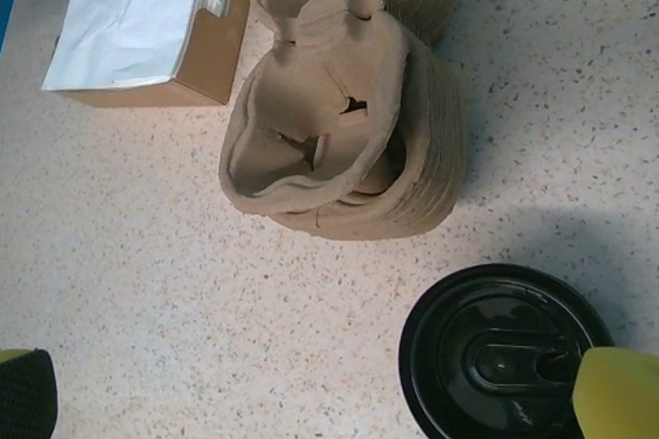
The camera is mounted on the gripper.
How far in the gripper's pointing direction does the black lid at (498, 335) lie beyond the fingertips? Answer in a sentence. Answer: In the pointing direction, the distance still to close between the jaws and the black lid at (498, 335) is 12.1cm.
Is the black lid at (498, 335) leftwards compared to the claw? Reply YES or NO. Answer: NO
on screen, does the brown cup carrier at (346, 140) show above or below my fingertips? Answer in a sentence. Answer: In the photo, the brown cup carrier at (346, 140) is above the fingertips.
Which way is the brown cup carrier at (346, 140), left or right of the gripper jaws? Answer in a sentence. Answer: To line up with the brown cup carrier at (346, 140), the gripper must shift right.
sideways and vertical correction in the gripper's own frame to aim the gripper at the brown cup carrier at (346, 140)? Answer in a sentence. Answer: Aligning the claw with the brown cup carrier at (346, 140) in the gripper's frame takes 2.2cm to the right and 3.8cm down.
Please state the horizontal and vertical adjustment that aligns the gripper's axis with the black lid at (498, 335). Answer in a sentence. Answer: Aligning the claw with the black lid at (498, 335) in the end effector's frame takes 8.9cm to the right and 10.3cm down.
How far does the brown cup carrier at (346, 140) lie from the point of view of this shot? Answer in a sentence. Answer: From where the picture was taken, the brown cup carrier at (346, 140) is about 28.8cm away.
